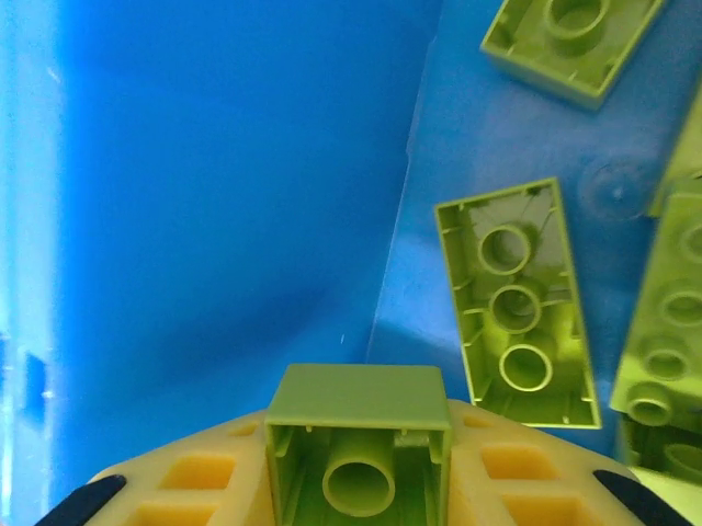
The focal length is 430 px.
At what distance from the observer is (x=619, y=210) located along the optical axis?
11.6cm

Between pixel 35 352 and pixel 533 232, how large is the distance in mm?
107

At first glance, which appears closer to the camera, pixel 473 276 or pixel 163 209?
pixel 163 209

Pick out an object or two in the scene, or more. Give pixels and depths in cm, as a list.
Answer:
- small lime green brick (357, 411): 7.3 cm

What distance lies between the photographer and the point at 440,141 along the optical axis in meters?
0.137

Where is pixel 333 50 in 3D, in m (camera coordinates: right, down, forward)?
(-0.004, -0.048, 0.096)

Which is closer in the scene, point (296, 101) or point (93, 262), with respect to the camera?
point (93, 262)

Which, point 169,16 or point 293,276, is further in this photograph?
point 293,276

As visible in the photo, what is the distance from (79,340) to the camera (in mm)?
63

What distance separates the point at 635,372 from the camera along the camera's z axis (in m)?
0.105

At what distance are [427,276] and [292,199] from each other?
6.4 cm

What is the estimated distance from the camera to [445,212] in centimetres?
11.9

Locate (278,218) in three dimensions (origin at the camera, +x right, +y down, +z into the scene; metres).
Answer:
(-0.017, -0.010, 0.095)

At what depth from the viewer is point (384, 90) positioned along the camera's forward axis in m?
0.120

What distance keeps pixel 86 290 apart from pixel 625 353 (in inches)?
4.56

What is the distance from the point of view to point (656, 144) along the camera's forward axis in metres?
0.110

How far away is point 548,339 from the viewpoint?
0.113 metres

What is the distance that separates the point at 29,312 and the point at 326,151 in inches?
2.68
